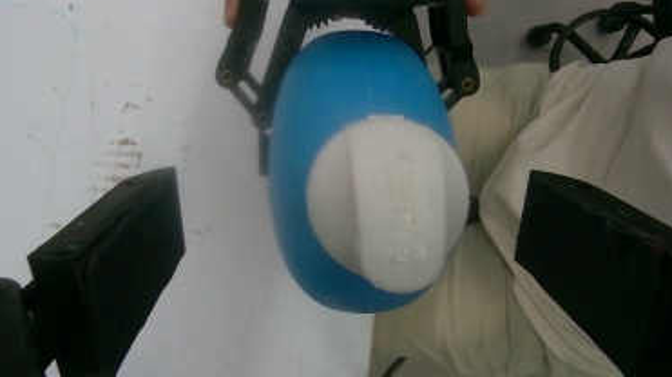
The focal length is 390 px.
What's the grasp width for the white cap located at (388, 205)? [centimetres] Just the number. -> 3.0
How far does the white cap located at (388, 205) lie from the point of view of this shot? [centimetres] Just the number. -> 6.8
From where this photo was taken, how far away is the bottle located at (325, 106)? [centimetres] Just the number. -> 9.4
